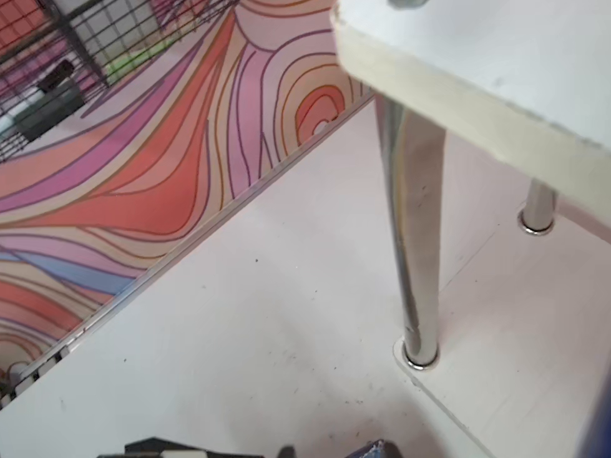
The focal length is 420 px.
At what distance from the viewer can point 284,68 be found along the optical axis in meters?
0.563

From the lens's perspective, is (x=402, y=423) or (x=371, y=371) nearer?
(x=402, y=423)

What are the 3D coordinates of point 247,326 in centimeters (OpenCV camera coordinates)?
(-6.3, 10.1, 46.9)

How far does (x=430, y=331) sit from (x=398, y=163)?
16.9cm

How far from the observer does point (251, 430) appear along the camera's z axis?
16.17 inches

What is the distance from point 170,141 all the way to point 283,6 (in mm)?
207

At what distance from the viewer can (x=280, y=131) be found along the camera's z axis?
0.617m

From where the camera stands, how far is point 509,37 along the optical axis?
0.100 m

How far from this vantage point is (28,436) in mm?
466

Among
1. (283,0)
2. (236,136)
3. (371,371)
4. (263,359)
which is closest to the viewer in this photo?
(371,371)

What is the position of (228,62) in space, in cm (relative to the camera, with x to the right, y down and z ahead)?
(-9.1, -18.8, 51.0)

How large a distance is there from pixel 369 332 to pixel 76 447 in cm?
31.9

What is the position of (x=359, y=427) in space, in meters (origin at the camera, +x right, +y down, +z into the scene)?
(0.050, 0.172, 0.386)

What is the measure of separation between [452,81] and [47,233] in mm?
512

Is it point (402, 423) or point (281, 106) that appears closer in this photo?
point (402, 423)

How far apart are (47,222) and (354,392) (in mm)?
376

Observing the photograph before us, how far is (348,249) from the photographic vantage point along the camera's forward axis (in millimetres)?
488

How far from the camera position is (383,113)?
0.142m

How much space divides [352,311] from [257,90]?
0.298m

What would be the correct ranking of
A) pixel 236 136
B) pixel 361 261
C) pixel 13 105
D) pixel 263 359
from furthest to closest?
pixel 236 136, pixel 361 261, pixel 263 359, pixel 13 105

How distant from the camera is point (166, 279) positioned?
529mm

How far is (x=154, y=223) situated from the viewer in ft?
1.873
